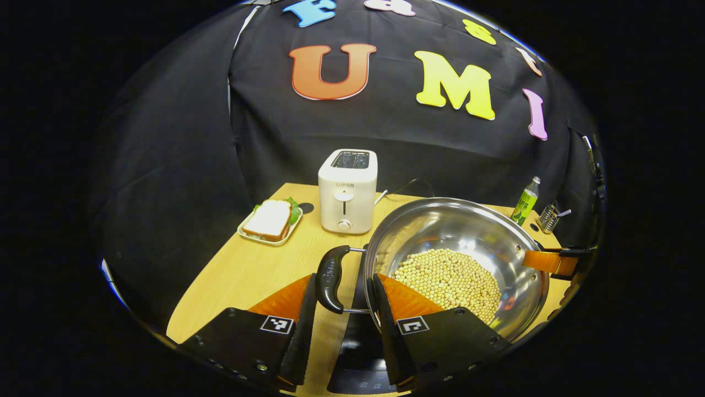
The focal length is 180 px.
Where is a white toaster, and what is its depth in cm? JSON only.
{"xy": [348, 169], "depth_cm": 34.8}
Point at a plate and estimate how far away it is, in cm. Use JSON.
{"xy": [253, 237], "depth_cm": 32.5}
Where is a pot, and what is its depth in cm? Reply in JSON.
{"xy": [439, 222], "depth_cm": 24.0}
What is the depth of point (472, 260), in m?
0.21
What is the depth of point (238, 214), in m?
0.62
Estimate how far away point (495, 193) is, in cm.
59.5
